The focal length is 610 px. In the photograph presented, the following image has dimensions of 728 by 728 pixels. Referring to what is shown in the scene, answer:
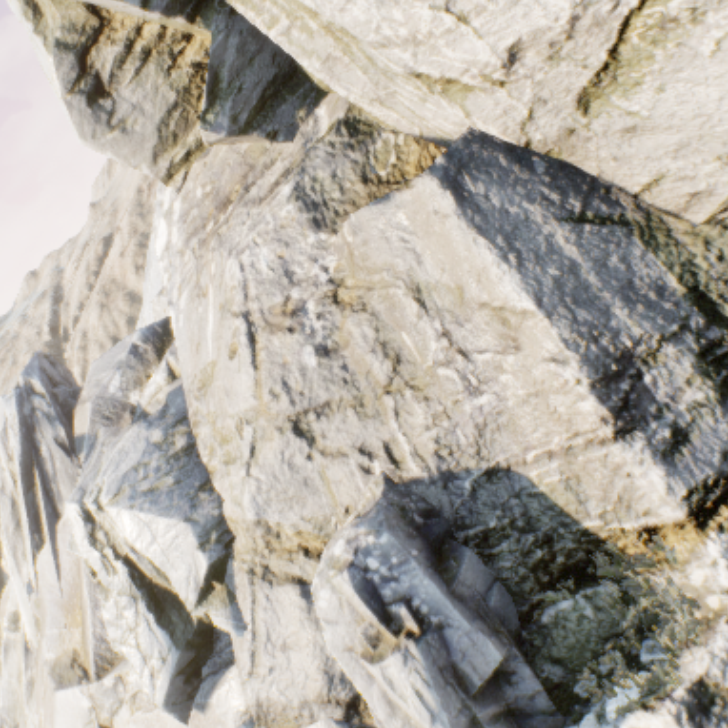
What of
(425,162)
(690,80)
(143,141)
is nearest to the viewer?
(690,80)

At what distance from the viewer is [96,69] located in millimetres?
11956

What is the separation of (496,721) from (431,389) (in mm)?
4238

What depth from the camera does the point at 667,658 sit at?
7.98 meters

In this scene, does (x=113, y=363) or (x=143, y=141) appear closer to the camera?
(x=143, y=141)

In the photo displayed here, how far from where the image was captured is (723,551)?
7.70 m

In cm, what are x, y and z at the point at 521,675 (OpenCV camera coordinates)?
(193, 395, 892)

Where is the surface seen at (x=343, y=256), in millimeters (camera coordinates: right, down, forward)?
(-383, -1880, 10365)

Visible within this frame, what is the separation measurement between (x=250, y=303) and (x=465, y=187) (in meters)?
4.87

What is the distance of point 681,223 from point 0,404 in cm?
2090

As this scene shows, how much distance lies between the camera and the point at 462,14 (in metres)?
6.95

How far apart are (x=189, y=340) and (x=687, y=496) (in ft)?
32.7

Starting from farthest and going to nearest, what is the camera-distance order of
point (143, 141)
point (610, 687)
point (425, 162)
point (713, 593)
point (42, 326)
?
point (42, 326) → point (143, 141) → point (425, 162) → point (610, 687) → point (713, 593)

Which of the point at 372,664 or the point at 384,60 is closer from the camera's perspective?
the point at 384,60

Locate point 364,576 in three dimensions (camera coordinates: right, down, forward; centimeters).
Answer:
(-7, 283, 887)

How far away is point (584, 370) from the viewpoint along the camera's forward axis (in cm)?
802

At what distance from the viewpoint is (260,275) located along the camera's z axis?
37.3ft

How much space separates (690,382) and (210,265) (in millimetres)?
8997

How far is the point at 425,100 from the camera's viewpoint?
28.3ft

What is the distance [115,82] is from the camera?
12.3 meters

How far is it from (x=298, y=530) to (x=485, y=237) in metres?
6.13

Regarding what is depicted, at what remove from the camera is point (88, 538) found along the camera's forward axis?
45.8 ft

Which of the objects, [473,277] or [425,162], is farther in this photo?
[425,162]
